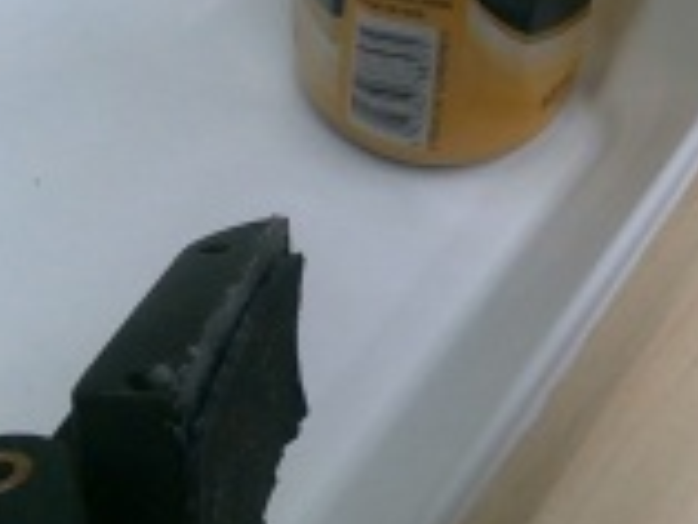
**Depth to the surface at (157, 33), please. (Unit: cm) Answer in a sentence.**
The distance from the camera to the surface at (157, 33) comes out to 21.8 cm.

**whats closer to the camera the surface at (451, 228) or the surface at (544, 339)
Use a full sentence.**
The surface at (451, 228) and the surface at (544, 339) differ in depth, and the closer of them is the surface at (544, 339).

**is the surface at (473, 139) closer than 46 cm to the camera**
yes

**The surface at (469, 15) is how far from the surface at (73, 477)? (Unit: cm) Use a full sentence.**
Going straight from the surface at (73, 477) to the surface at (469, 15) covers 11.4 cm.

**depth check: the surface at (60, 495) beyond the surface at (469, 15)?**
no

